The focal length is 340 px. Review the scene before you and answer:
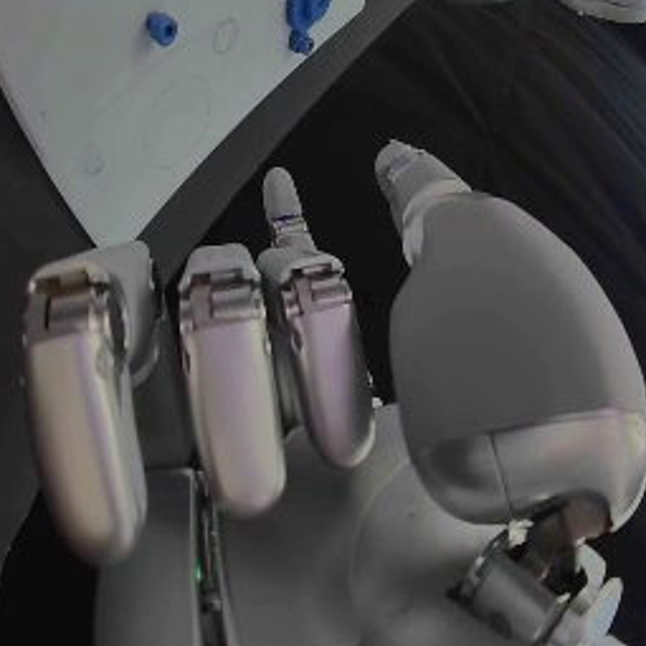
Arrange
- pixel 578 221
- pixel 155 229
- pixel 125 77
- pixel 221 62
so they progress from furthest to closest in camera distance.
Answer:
1. pixel 578 221
2. pixel 155 229
3. pixel 221 62
4. pixel 125 77

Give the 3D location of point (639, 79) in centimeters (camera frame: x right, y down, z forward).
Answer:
(211.5, -118.9, 134.2)

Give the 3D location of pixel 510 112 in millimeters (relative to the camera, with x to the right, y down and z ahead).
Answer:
(681, -595, 1000)

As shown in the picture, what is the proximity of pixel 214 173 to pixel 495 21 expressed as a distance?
1.579 meters

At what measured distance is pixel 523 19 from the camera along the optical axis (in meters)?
1.221

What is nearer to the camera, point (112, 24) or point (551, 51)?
point (112, 24)

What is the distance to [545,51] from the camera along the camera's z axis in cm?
117.6

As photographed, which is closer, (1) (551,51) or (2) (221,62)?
(2) (221,62)

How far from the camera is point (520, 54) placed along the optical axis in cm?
112.0

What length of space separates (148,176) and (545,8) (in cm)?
225.6

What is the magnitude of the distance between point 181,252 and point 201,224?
32 millimetres

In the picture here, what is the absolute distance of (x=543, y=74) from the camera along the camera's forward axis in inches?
43.72

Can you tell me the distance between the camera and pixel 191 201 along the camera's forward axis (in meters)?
0.302

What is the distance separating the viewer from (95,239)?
0.685 ft

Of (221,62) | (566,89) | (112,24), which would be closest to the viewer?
(112,24)

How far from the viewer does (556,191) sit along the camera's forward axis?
37.06 inches

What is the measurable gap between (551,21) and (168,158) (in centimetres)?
214.3

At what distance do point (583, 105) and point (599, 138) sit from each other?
0.558 ft

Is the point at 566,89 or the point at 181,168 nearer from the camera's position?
the point at 181,168

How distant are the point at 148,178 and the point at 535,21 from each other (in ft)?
6.555

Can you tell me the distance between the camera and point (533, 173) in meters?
0.943

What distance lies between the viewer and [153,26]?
0.433 ft

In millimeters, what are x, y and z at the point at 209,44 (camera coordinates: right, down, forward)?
(-85, -146, 195)
